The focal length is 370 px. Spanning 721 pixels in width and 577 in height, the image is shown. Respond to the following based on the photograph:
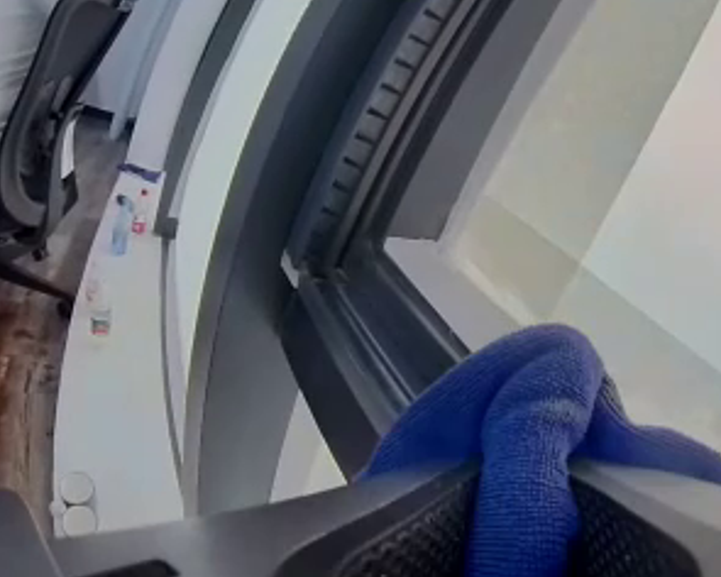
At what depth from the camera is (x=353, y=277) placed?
0.707 ft

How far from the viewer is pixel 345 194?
0.21m

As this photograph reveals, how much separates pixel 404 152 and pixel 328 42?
0.243 feet

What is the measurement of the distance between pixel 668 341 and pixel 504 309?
93mm

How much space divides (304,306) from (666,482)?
20.9cm

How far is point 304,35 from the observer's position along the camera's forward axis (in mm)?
216

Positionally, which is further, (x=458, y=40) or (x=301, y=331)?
(x=301, y=331)

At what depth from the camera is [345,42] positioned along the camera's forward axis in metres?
0.19

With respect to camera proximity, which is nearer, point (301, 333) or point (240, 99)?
point (301, 333)

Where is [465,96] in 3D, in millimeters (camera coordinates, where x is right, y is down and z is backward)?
(50, -104, -182)

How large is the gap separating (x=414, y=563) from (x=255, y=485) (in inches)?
13.79

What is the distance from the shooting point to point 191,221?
139.1 centimetres

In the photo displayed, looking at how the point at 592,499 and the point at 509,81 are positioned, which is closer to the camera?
the point at 592,499

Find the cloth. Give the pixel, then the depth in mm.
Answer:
(531, 463), 81 mm

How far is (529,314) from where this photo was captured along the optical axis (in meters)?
0.18

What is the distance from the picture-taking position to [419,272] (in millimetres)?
206

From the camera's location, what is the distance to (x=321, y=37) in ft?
0.62

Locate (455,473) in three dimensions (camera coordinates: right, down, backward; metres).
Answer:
(0.022, 0.050, -0.091)
